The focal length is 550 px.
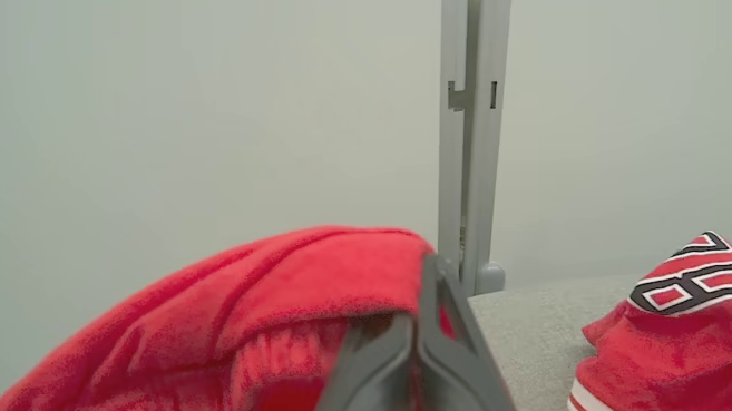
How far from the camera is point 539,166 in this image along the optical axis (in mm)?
765

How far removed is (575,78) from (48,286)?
2.522 feet

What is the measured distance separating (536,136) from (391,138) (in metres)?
0.199

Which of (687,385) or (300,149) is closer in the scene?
(687,385)

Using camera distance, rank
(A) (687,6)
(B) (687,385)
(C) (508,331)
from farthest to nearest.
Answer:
(A) (687,6) → (C) (508,331) → (B) (687,385)

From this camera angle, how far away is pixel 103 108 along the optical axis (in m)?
0.700

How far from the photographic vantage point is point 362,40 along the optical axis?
69.5cm

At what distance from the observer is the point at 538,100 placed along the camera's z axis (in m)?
0.735

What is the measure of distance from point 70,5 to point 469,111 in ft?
1.604

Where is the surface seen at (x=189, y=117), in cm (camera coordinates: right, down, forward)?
(-21.7, -10.9, 71.0)

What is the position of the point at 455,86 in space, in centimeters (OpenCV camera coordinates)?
(11.7, -15.5, 72.7)

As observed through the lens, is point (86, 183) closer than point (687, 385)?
No

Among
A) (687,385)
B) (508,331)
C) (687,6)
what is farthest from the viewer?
(687,6)

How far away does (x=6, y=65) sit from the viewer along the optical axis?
67.5 cm

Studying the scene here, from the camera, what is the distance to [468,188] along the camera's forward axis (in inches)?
30.20

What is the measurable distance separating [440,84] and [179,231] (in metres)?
0.398

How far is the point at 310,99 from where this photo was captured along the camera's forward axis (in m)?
0.715

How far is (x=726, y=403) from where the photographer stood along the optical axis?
0.802 ft

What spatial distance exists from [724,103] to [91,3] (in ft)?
2.688

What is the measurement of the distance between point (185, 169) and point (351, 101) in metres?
0.231

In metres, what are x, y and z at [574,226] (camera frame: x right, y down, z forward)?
(0.310, 0.029, 0.799)

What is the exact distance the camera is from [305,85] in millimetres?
708
